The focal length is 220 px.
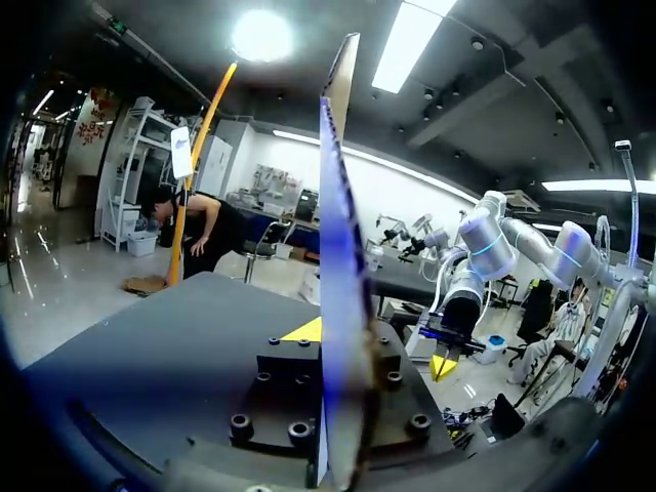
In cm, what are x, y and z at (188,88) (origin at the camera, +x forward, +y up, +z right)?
(283.6, 307.7, -286.0)

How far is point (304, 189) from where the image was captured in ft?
14.644

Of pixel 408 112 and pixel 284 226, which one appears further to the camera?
pixel 408 112

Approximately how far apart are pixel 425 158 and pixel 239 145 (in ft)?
13.843

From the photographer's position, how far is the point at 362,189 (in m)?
4.831

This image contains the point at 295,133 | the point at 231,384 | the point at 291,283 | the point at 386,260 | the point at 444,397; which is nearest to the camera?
the point at 231,384

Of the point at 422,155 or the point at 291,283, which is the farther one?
the point at 422,155

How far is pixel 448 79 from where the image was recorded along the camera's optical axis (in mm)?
2008

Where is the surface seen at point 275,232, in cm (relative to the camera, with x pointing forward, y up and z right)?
(150.4, 6.3, -38.7)

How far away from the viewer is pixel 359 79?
2.712 meters

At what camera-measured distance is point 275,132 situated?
4.580m

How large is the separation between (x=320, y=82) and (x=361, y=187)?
251.2 centimetres

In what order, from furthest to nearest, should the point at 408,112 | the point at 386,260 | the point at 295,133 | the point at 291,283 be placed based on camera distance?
the point at 295,133, the point at 408,112, the point at 291,283, the point at 386,260

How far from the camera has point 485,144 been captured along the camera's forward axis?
3.048 meters

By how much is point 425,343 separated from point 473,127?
11.614ft

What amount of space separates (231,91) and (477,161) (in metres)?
5.743

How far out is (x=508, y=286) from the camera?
187.84 inches

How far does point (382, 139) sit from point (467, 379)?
462.4 cm

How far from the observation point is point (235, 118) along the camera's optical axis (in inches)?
163.70

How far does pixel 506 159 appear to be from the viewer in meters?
3.097

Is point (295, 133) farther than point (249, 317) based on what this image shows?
Yes

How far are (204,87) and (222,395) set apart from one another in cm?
518.5

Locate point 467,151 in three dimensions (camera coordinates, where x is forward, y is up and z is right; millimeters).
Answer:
(3677, 1931, 2966)
